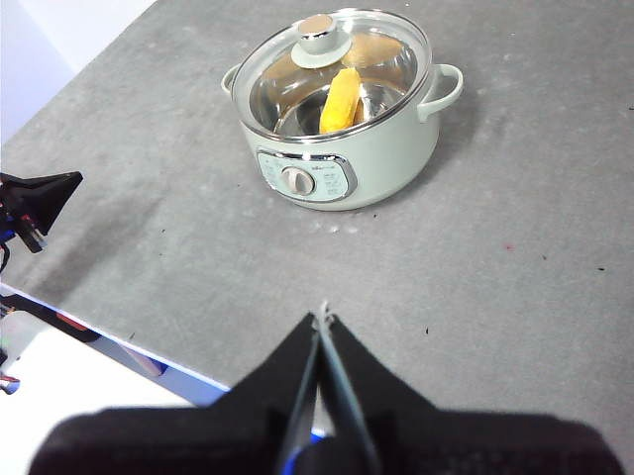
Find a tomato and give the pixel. Not found
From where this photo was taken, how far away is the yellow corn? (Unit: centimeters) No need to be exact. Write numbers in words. Fifty-one centimetres
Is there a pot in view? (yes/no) Yes
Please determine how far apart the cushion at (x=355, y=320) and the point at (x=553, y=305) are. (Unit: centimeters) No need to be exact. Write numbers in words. Not in view
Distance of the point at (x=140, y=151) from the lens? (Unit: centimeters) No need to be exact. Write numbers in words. Seventy-four centimetres
